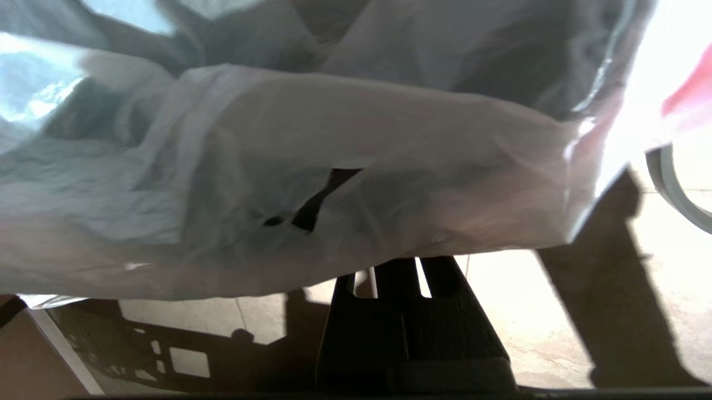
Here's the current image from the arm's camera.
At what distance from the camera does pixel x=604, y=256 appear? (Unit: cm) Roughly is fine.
Looks like 37 cm.
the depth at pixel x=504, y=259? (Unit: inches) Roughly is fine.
I'd say 15 in.
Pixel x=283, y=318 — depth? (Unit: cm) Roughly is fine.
Around 50 cm.
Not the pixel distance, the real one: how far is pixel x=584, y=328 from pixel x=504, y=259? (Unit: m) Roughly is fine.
~0.14 m
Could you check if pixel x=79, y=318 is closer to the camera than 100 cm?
yes
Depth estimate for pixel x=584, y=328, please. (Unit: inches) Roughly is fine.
About 17 in.
